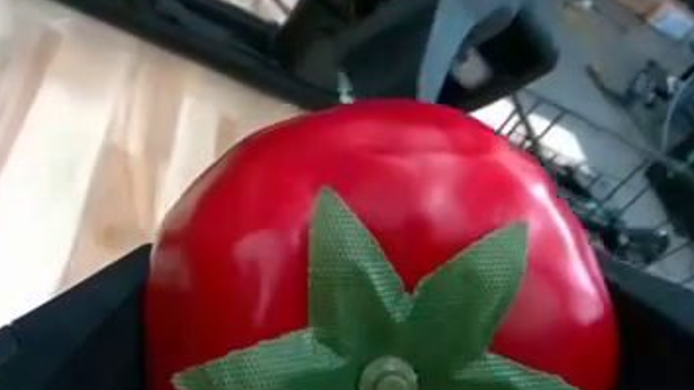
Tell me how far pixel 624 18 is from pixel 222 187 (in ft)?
18.10

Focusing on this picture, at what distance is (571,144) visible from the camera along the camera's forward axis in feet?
2.53

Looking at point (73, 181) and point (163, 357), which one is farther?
point (73, 181)

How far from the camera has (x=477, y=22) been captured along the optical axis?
191 millimetres

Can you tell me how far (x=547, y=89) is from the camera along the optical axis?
329.7 centimetres

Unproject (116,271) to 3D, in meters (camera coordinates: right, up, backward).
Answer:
(-0.034, -0.011, -0.092)

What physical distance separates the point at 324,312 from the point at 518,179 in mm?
29

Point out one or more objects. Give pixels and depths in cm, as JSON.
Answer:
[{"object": "green calyx", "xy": [371, 371], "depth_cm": 7.2}]

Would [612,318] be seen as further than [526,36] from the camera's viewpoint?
No

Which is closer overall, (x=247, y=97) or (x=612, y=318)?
(x=612, y=318)

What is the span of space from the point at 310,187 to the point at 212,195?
14mm

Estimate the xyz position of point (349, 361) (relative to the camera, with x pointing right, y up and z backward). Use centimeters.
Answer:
(0.0, -1.9, -7.3)

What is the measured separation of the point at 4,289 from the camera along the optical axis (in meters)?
0.29

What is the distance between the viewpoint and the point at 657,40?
197.88 inches

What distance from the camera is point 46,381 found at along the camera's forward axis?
0.06m

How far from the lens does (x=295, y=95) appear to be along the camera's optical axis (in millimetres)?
505

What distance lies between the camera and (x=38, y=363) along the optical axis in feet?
0.22

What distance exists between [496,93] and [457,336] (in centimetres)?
17.4
